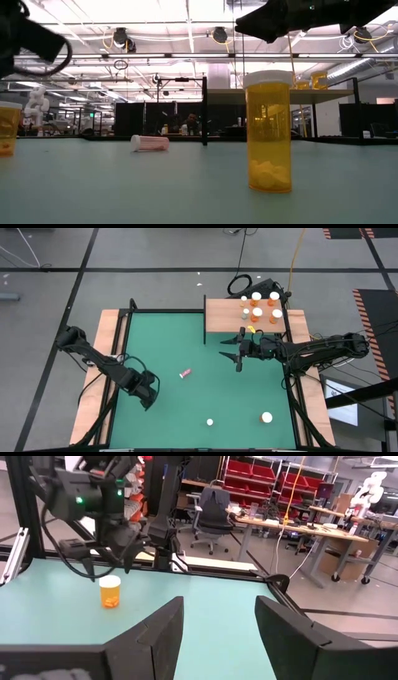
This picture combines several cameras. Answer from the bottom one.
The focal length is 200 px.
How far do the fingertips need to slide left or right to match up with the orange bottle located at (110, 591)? It comes to 0.212 m left.
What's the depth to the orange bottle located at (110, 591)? Depth: 0.451 m.
